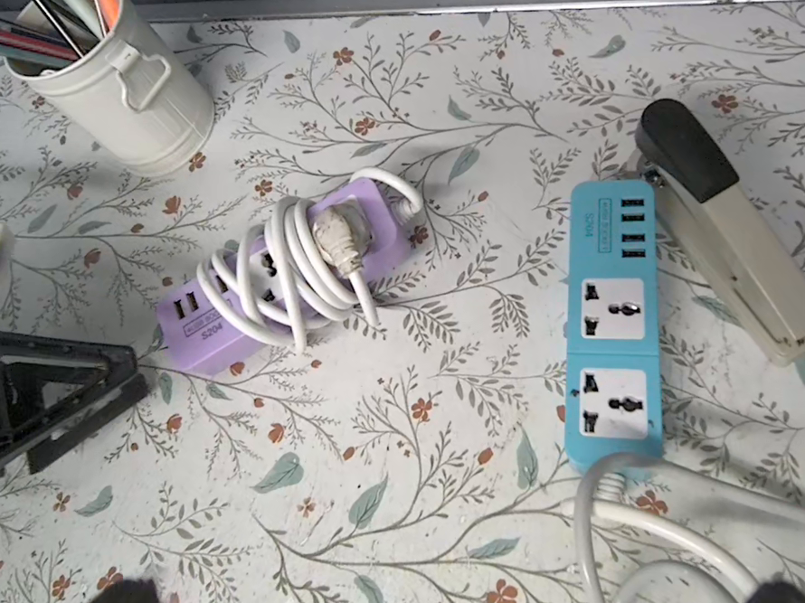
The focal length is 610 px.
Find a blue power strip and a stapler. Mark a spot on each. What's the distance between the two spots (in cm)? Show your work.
Blue power strip: at (614, 277), depth ≈ 34.4 cm
Stapler: at (711, 218), depth ≈ 32.8 cm
Gap in the image plane ≈ 5.7 cm
Depth gap = 34.4 - 32.8 = 1.6 cm
Distance = √(gap in the image plane² + depth gap²) = √(5.7² + 1.6²) = 5.9 cm
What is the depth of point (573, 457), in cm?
31.0
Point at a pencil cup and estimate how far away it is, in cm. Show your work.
Position in the image: (126, 93)
Edge pixels: (80, 125), (169, 48)
Apparent size = √((169 - 80)² + (125 - 48)²) = 118 px
Actual size ≈ 8.2 cm
Depth = focal length · actual size / apparent size = 610 · 8.2 / 118 = 42.4 cm
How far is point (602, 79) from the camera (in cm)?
43.8
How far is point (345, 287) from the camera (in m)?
0.368
